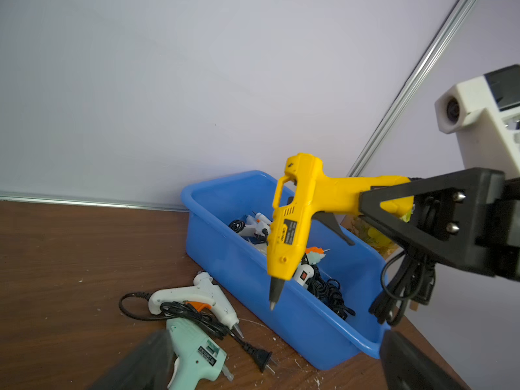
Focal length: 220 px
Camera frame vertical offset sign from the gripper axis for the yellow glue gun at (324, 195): Up
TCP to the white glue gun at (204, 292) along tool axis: 19.8 cm
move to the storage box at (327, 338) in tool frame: Right by 8.1 cm; down by 21.4 cm; forward by 14.5 cm
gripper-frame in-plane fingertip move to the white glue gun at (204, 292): Left by 10.7 cm; down by 18.3 cm
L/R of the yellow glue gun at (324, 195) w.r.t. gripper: Right
